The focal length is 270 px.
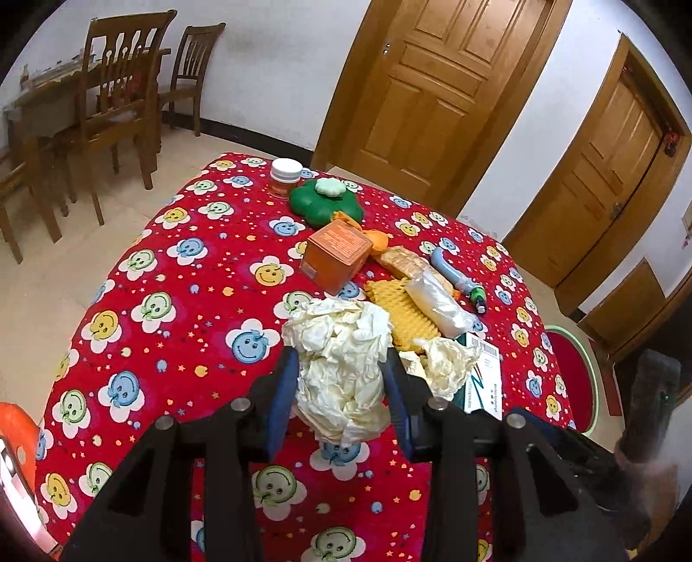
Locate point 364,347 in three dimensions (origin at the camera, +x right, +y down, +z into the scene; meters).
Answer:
(0.009, 0.026, 0.111)

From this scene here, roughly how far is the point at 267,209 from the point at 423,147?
1.543 m

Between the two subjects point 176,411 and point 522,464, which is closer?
point 522,464

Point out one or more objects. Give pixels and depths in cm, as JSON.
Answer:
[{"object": "crumpled paper ball", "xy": [341, 368], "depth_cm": 11.0}]

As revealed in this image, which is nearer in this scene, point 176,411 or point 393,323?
point 176,411

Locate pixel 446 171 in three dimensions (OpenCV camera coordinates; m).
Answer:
(0.669, -0.744, 1.528)

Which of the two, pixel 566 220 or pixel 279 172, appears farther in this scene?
pixel 566 220

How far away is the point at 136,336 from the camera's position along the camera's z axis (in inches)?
6.12

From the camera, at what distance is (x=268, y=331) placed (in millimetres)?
202

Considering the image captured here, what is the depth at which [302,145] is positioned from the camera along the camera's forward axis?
1533mm

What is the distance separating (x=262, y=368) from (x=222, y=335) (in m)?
0.040

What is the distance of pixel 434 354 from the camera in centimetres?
18.7

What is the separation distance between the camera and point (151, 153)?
39.84 inches

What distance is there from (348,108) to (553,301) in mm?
2097

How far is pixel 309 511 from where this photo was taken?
12.1 centimetres

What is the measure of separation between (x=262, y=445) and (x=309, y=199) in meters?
0.284

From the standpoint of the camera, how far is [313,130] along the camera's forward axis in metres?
1.446

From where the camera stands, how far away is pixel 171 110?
143.6cm
